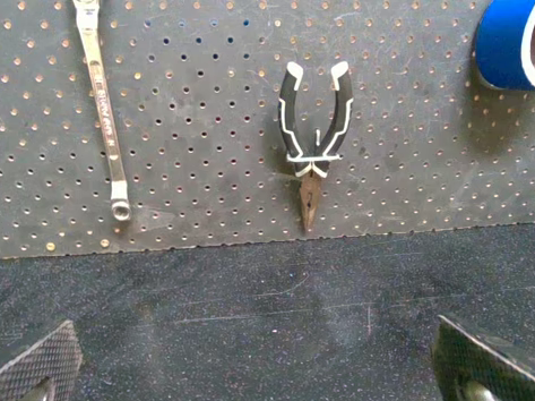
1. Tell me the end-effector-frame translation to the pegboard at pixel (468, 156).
right by 8.2 inches; down by 1.9 inches; forward by 11.7 inches
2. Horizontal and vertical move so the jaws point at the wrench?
left by 5.2 inches; up by 3.1 inches
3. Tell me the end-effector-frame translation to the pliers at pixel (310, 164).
right by 1.6 inches; down by 1.5 inches; forward by 9.3 inches
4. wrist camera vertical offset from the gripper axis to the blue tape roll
up by 2.4 inches
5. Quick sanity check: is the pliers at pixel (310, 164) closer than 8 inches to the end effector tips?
no
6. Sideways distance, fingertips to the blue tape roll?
right by 7.6 inches
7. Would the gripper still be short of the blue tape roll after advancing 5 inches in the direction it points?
yes
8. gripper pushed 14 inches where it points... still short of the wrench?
no
